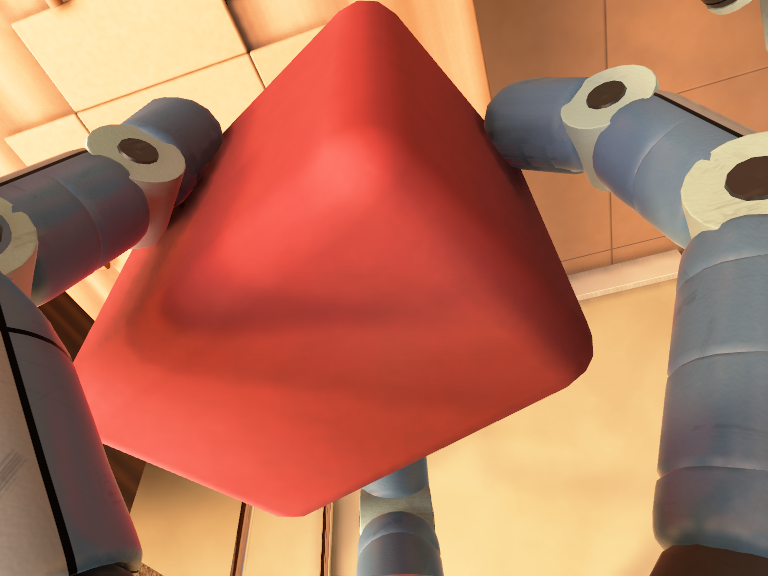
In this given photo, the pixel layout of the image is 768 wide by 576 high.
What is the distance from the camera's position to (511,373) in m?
0.084

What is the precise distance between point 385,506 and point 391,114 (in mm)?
98

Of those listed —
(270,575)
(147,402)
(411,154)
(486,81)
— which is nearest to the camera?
(411,154)

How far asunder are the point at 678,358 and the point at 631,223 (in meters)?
1.541

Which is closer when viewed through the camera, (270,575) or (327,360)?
(327,360)

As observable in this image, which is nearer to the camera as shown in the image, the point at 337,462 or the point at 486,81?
the point at 337,462

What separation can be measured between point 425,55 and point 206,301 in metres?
0.067

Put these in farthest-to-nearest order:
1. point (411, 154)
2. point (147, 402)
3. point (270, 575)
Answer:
point (270, 575), point (147, 402), point (411, 154)

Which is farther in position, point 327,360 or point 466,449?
point 466,449

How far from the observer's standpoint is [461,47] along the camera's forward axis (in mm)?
353

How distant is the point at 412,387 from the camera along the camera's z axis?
0.086 meters

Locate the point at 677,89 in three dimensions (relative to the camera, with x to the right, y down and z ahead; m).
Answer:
(0.658, -0.445, 1.205)

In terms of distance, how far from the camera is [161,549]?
1.363 metres

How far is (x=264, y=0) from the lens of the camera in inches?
13.00

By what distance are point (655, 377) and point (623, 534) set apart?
0.391 m

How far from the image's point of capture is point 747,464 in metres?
0.050

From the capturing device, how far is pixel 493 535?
1145mm

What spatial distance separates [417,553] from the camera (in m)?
0.115

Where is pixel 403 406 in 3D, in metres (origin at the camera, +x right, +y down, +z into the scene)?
(0.003, 0.020, 0.089)

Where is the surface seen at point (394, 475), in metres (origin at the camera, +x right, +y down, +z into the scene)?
(0.003, 0.046, 0.133)

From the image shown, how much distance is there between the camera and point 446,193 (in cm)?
6.7

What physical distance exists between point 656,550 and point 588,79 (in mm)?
1187

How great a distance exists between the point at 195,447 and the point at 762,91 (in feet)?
4.940
